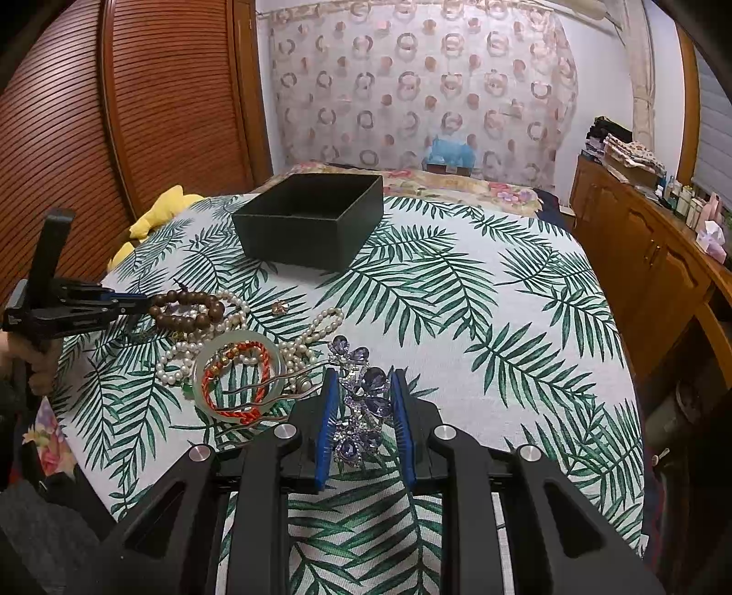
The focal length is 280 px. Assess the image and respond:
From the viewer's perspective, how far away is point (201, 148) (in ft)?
3.082

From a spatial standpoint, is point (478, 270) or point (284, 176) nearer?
point (478, 270)

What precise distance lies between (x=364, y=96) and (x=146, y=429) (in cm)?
223.8

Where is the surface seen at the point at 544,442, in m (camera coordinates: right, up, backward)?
(0.112, -0.083, -0.135)

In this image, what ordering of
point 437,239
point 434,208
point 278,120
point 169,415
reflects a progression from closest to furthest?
point 169,415 → point 437,239 → point 434,208 → point 278,120

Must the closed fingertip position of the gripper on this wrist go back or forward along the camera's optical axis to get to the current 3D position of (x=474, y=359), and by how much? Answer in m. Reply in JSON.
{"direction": "forward", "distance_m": 0.058}

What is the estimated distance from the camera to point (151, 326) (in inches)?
9.08

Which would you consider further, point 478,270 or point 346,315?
point 478,270

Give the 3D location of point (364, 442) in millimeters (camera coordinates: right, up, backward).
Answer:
(0, -56, -110)

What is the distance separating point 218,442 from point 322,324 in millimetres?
120

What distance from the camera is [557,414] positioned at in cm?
14.7

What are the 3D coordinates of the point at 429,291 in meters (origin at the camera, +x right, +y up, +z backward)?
(0.056, 0.015, -0.241)

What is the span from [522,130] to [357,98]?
1223 mm

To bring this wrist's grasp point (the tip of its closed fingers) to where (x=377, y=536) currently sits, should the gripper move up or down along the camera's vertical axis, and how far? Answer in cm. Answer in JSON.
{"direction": "down", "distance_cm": 8.1}

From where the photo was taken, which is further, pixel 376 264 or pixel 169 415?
pixel 376 264

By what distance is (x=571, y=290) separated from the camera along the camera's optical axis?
0.229 meters

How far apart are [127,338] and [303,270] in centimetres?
21.1

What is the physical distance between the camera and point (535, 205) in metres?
1.077

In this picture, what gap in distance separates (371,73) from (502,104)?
954mm

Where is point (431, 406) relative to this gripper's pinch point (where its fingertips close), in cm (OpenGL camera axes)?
(2.3, 0.2, 3.5)

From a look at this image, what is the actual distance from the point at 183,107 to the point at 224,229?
3.193ft

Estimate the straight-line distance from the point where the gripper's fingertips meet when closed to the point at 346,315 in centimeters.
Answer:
10.4

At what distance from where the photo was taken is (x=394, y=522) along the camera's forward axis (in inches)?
4.56

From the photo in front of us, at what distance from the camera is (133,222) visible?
742 millimetres

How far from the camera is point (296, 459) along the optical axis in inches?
2.74

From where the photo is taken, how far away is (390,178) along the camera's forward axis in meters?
1.304

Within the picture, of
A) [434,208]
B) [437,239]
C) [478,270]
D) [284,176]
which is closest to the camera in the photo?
[478,270]
